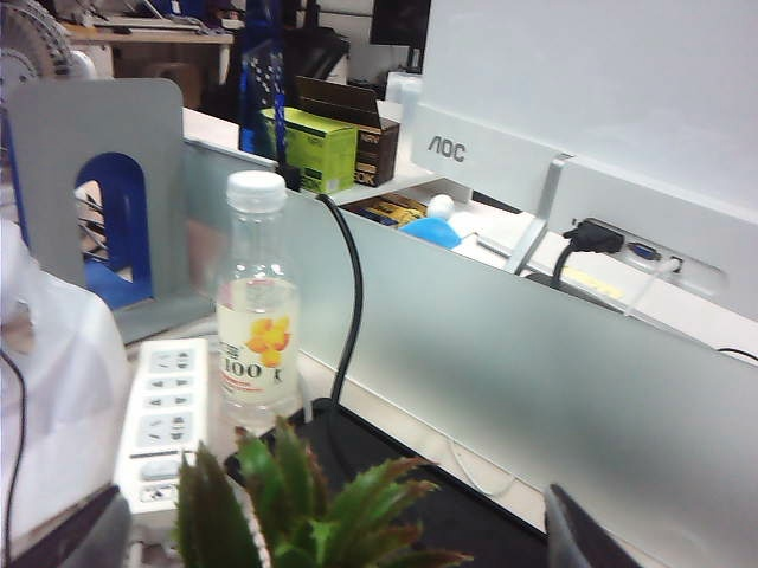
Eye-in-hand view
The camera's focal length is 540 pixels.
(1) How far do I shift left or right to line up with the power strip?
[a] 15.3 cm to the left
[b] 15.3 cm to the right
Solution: a
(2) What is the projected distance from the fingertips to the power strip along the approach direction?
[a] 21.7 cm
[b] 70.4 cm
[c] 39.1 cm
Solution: a
